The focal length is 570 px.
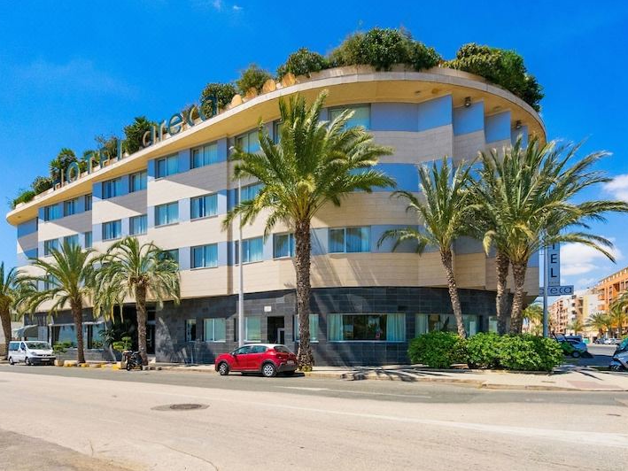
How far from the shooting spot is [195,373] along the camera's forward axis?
1140 inches

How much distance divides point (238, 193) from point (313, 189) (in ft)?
26.1

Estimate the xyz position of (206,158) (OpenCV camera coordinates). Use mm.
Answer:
(-7073, -5057, 36998)

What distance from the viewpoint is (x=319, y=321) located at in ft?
99.3

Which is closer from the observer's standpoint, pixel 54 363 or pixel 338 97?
pixel 338 97

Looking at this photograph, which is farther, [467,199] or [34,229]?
[34,229]

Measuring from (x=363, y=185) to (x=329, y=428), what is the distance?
17578mm

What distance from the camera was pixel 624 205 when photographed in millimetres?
23087

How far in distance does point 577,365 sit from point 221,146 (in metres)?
24.3

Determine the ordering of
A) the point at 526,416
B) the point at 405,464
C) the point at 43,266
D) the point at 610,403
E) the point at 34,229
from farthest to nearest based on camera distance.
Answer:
the point at 34,229
the point at 43,266
the point at 610,403
the point at 526,416
the point at 405,464

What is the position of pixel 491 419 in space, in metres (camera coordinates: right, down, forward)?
(3.67, 3.82, 12.00)

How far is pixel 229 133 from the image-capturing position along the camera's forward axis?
35492 mm

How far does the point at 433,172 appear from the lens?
90.4 ft

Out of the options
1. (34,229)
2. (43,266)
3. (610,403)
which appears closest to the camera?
(610,403)

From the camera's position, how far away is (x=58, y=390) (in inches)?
760

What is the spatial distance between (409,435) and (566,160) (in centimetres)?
1844

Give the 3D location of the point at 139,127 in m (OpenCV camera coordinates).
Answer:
(-13.27, -8.25, 42.38)

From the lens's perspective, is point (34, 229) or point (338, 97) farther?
point (34, 229)

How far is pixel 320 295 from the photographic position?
30.4 metres

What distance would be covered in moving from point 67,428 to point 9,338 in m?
45.6

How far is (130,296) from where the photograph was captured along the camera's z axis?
3925 centimetres

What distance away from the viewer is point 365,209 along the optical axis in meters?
30.2

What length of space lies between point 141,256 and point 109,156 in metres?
13.4
